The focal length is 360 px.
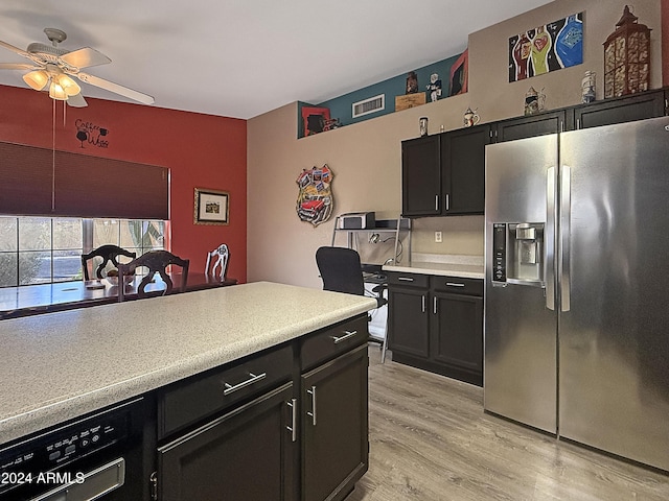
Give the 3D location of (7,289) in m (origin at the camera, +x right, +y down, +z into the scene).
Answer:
(-2.67, 0.32, 2.94)

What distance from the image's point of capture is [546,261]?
2121 mm

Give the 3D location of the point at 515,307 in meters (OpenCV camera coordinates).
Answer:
(1.15, 0.36, 2.27)

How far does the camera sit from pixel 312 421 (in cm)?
131

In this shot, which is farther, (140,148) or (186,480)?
(140,148)

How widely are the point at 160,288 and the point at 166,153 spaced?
2.57 metres

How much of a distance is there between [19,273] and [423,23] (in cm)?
474

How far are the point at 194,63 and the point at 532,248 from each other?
3.59m

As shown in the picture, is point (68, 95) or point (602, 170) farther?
point (68, 95)

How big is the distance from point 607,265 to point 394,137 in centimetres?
256

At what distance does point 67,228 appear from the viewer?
4180 mm

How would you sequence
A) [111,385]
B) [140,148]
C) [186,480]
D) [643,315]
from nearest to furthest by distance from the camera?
[111,385] → [186,480] → [643,315] → [140,148]

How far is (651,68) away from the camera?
242 centimetres

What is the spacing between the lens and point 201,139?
519 cm

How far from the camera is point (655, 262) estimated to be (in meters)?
1.82

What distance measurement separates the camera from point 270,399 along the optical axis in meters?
1.14

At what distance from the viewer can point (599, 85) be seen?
8.75 feet

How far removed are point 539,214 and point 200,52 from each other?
10.9ft

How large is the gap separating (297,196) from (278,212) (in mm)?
455

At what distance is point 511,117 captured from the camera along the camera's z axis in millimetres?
2936

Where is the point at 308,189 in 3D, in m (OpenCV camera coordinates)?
(-0.35, -0.82, 4.85)

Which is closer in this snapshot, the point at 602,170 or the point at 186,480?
the point at 186,480

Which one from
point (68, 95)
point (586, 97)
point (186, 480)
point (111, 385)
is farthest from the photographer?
point (68, 95)
